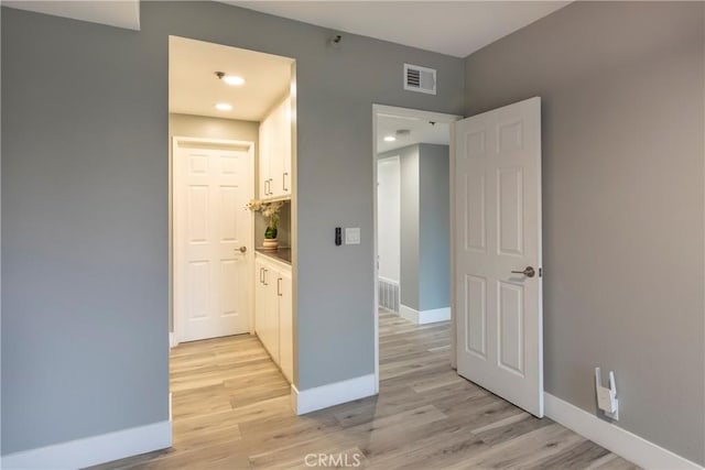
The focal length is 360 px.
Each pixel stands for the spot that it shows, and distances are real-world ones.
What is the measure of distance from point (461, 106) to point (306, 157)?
1484 millimetres

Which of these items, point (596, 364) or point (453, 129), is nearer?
point (596, 364)

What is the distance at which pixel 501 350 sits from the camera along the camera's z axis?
2.62 m

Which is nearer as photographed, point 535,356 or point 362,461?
point 362,461

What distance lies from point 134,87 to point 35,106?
0.47 meters

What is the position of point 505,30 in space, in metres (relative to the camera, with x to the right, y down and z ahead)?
(1.09, -1.47, 2.57)

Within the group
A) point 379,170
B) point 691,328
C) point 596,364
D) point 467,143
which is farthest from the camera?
point 379,170

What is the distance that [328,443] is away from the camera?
6.99ft

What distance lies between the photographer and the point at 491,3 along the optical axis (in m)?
2.24

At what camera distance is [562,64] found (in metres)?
2.29

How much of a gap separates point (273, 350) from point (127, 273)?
1.62 metres

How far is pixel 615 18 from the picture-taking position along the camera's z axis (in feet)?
6.58

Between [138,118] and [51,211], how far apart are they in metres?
0.67

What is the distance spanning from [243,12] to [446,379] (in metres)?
3.08

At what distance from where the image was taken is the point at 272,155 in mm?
3445

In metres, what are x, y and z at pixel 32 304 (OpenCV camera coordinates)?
(-1.64, 0.36, 1.84)

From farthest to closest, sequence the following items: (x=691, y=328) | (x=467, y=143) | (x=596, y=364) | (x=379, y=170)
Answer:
(x=379, y=170) → (x=467, y=143) → (x=596, y=364) → (x=691, y=328)

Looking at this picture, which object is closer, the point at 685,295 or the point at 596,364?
the point at 685,295

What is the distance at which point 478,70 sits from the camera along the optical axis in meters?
2.91

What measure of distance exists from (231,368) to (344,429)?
1425 millimetres

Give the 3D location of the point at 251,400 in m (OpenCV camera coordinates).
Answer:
(-0.75, 1.22, 2.66)

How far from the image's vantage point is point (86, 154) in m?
1.93

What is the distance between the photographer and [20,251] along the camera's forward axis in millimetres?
1819
